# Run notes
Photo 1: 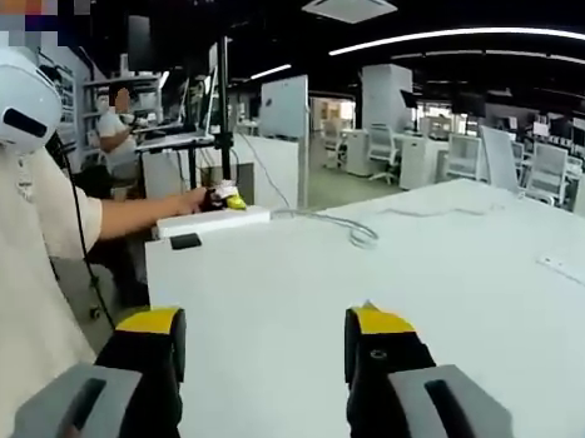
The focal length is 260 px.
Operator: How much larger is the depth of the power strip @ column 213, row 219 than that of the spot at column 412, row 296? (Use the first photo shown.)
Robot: 19 cm
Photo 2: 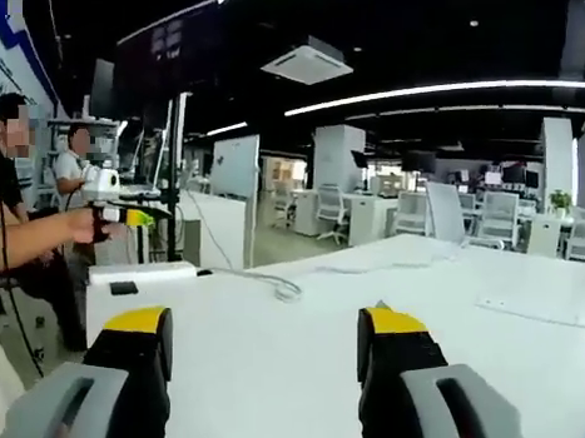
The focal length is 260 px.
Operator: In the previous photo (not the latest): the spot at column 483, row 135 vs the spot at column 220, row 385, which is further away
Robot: the spot at column 483, row 135
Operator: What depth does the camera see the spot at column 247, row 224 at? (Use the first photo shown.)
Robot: 51 cm
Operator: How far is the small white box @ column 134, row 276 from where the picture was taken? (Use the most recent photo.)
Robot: 43 cm
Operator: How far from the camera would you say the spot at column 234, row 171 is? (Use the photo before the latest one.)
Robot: 190 cm
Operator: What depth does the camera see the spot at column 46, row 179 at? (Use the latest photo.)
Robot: 301 cm
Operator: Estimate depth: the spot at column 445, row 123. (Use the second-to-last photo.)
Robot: 489 cm
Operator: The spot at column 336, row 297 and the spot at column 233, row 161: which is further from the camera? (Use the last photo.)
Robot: the spot at column 233, row 161
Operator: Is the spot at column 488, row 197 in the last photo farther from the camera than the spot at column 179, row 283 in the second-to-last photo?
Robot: yes
